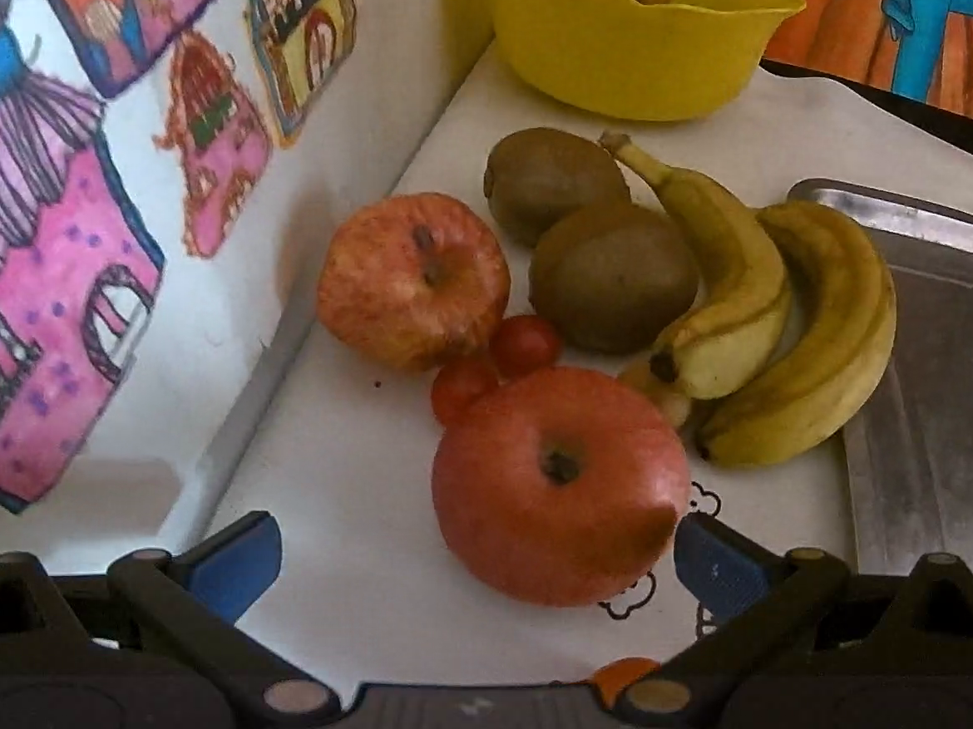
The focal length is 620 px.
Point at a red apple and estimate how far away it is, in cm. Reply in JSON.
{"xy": [416, 277], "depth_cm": 19.3}
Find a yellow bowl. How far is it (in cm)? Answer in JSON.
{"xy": [587, 44], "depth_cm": 29.0}
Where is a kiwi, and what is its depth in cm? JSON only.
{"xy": [614, 273], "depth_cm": 21.4}
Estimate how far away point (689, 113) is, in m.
0.34
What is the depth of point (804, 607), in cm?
7.3
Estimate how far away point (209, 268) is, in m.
0.16
